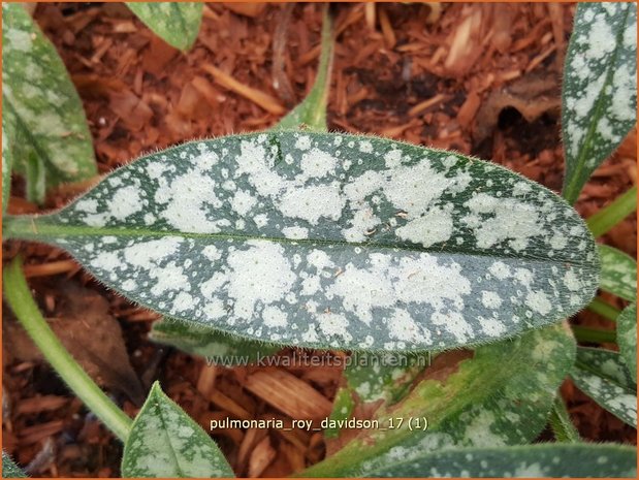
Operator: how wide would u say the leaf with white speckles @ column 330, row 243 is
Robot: 2.2 inches.
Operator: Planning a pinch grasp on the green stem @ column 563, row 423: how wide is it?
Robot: 0.2 inches.
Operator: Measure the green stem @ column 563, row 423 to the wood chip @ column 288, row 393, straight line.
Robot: 3.6 inches.
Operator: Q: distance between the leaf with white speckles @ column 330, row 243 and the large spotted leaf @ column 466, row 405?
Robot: 2.4 inches.
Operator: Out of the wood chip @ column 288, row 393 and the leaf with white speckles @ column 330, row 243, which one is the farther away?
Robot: The wood chip.
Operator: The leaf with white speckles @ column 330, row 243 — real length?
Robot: 6.1 inches.
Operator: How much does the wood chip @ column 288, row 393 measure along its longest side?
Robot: 1.1 inches.
